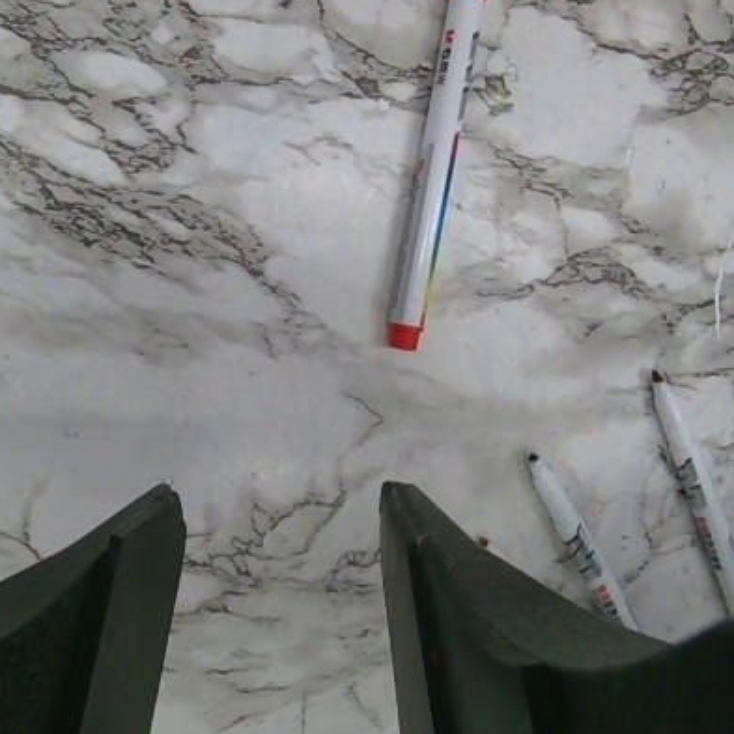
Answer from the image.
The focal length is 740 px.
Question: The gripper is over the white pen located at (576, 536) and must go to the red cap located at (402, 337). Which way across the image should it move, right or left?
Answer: left

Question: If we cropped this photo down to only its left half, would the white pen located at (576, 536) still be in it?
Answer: no

